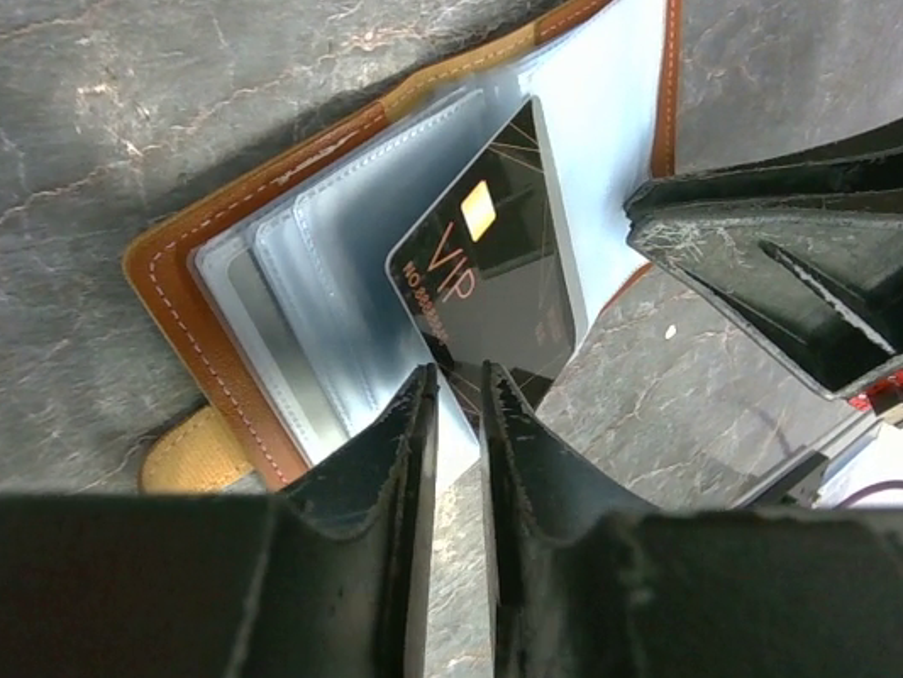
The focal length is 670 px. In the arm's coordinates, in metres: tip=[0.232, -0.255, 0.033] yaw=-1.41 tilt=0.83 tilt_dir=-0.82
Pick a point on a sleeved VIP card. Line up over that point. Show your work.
Sleeved VIP card: pixel (476, 277)
Going straight down, the gripper lands at: (415, 359)
Offset right in the picture ≈ 0.011 m
Offset up in the picture ≈ 0.022 m
Picture right, in the arm's axes = (cos(yaw), sin(yaw)) = (cos(-1.41), sin(-1.41)) = (0.160, -0.987)
Picture up, in the arm's axes = (-sin(yaw), cos(yaw)) = (0.987, 0.160)
Move = offset right × picture right + offset up × picture up = 0.011 × (0.160, -0.987) + 0.022 × (0.987, 0.160) = (0.023, -0.007) m
Target = tip + move = (0.232, -0.255) + (0.023, -0.007) = (0.255, -0.262) m
Length of the move = √(0.023² + (-0.007)²) = 0.024 m
Lined up already (within 0.02 m)? 0.024 ≥ 0.02, so no
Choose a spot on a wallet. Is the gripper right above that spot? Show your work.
Wallet: pixel (265, 285)
Going straight down, the gripper lands at: (415, 359)
Offset right in the picture ≈ -0.035 m
Offset up in the picture ≈ 0.030 m
Picture right, in the arm's axes = (cos(yaw), sin(yaw)) = (cos(-1.41), sin(-1.41)) = (0.160, -0.987)
Picture up, in the arm's axes = (-sin(yaw), cos(yaw)) = (0.987, 0.160)
Move = offset right × picture right + offset up × picture up = -0.035 × (0.160, -0.987) + 0.030 × (0.987, 0.160) = (0.024, 0.039) m
Target = tip + move = (0.232, -0.255) + (0.024, 0.039) = (0.256, -0.216) m
Length of the move = √(0.024² + 0.039²) = 0.046 m
Lined up (within 0.02 m)? 0.046 ≥ 0.02, so no
